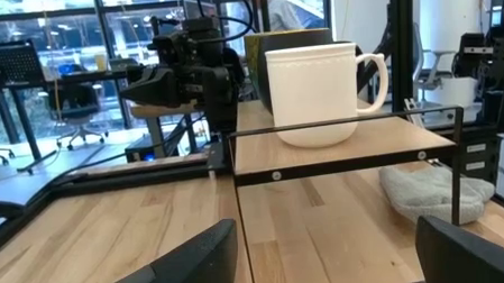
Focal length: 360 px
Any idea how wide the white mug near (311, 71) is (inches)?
About 2.6 inches, judging by the image.
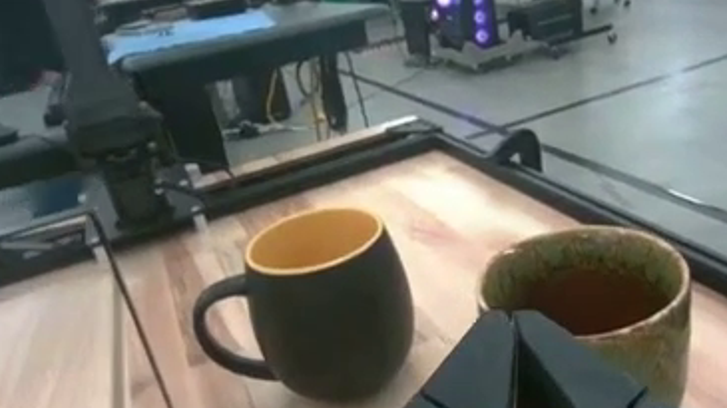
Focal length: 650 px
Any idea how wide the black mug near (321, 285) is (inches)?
About 5.4 inches, judging by the image.
